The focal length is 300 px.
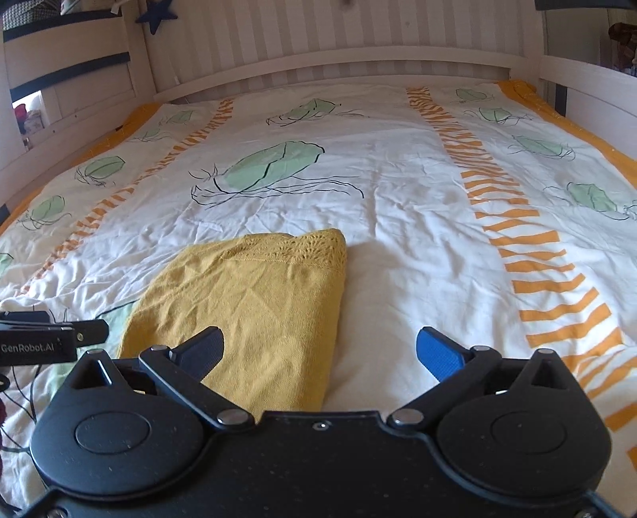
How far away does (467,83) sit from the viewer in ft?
3.214

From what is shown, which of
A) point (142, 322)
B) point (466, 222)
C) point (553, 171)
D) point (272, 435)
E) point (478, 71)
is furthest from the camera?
point (478, 71)

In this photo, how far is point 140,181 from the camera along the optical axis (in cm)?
65.5

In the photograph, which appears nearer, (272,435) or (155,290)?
(272,435)

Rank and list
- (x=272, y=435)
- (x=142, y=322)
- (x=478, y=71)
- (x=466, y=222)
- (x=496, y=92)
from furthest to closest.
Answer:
(x=478, y=71), (x=496, y=92), (x=466, y=222), (x=142, y=322), (x=272, y=435)

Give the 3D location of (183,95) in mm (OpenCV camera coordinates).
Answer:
(-692, -824, 1201)

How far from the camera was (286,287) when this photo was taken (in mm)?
242

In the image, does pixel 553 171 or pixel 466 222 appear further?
pixel 553 171

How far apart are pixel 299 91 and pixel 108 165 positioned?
2.637ft

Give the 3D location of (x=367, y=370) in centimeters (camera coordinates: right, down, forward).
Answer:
(3.3, 7.9, 20.3)

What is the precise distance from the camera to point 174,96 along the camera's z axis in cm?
120.5

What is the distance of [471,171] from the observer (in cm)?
41.9

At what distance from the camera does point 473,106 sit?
30.60 inches

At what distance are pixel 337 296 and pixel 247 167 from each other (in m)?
0.475

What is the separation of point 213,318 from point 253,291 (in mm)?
41

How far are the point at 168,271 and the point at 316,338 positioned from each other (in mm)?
199

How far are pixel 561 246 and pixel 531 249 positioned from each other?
43 millimetres

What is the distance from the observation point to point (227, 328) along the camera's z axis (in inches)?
8.71

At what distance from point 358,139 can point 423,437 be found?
667mm

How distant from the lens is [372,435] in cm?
5.2

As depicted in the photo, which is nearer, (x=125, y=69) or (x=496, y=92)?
(x=496, y=92)

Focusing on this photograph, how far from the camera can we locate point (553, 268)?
0.247m

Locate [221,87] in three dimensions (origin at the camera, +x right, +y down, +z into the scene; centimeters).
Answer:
(-48.6, -83.3, 119.9)
